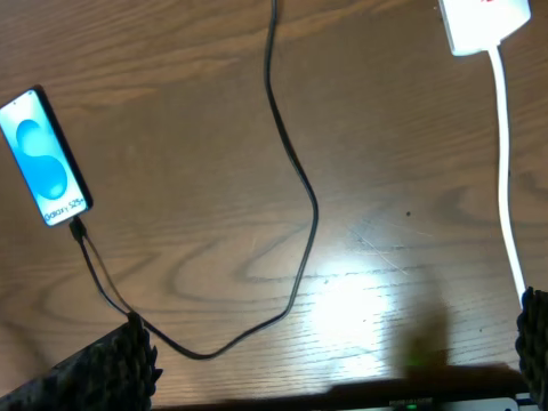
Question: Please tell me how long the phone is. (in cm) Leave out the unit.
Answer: 16

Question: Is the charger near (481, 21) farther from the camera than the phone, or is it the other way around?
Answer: phone

